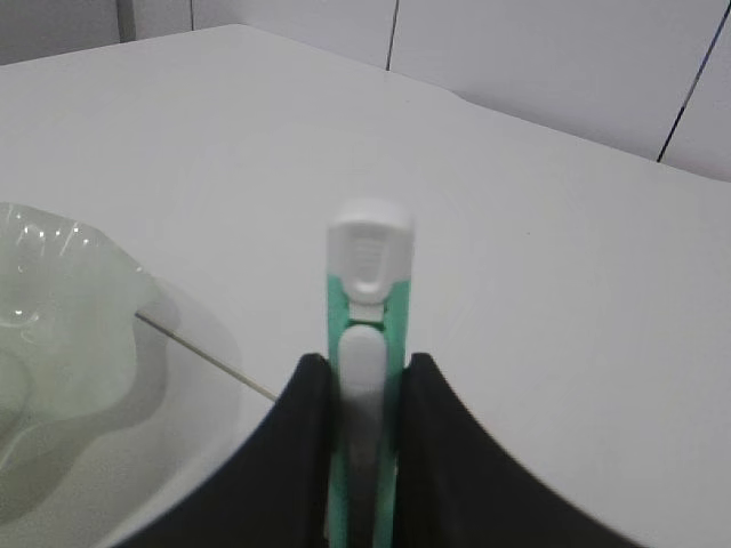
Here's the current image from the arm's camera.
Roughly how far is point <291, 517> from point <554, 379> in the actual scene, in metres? 0.321m.
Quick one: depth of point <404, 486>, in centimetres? 10.6cm.
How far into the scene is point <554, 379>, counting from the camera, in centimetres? 35.6cm.
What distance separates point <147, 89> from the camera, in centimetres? 67.2cm.
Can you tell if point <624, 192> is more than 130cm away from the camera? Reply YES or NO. NO.
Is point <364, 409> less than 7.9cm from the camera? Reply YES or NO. NO.
